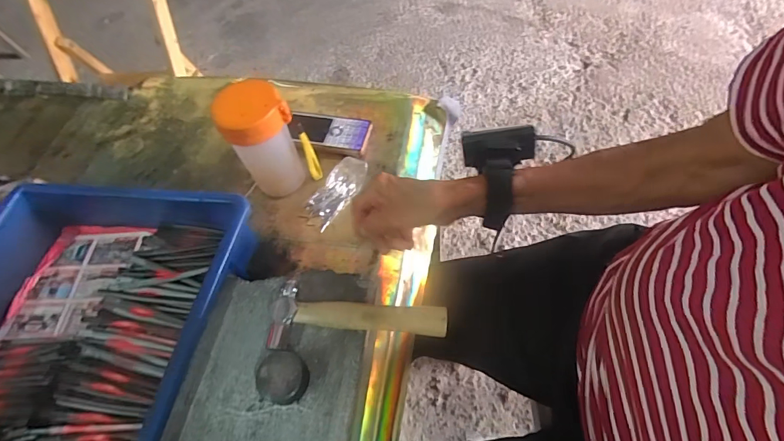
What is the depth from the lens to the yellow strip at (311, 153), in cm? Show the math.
Opposite edges: (302, 132), (318, 180)
True span parallel to the image plane: about 6.1 cm
Span in the image = sqrt((318 - 302)^2 + (180 - 132)^2) = 51 px
Focal length: about 410 px
Depth = focal length * true span / span in the image = 410 * 6.1 / 51 = 49.0 cm
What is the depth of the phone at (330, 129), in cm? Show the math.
Opposite edges: (288, 126), (368, 136)
True span parallel to the image plane: about 10.8 cm
Span in the image = sqrt((368 - 288)^2 + (136 - 126)^2) = 81 px
Depth = focal length * true span / span in the image = 410 * 10.8 / 81 = 54.7 cm
